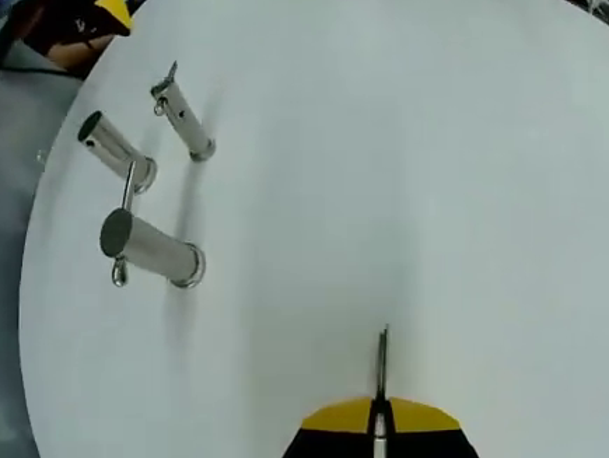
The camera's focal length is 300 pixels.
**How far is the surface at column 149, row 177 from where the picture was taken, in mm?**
181 millimeters.

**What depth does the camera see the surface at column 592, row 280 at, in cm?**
12.6 centimeters.

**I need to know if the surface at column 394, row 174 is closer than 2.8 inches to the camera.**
No.

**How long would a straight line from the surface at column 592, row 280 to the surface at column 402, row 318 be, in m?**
0.144 meters.

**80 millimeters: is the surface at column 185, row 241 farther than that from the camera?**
Yes.

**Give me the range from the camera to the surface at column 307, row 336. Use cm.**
14.1 centimeters.

